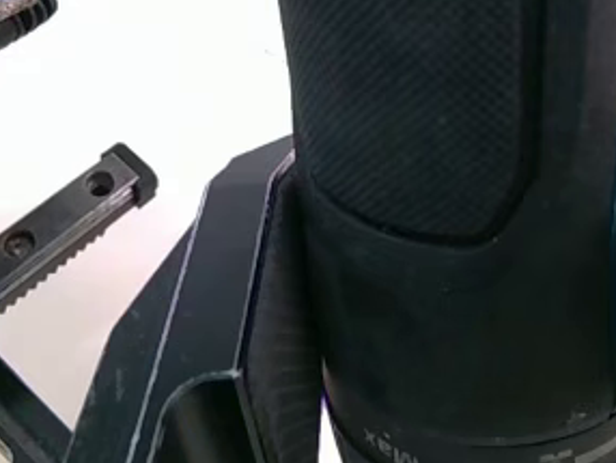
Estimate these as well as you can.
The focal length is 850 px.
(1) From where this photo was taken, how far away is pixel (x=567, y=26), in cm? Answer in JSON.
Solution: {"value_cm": 5.9}
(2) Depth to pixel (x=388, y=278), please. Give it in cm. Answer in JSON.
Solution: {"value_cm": 7.5}
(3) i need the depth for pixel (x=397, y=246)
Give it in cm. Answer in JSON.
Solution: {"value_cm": 7.3}
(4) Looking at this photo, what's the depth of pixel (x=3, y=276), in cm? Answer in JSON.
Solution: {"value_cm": 16.0}
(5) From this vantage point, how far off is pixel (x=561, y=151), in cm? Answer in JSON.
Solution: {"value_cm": 6.4}
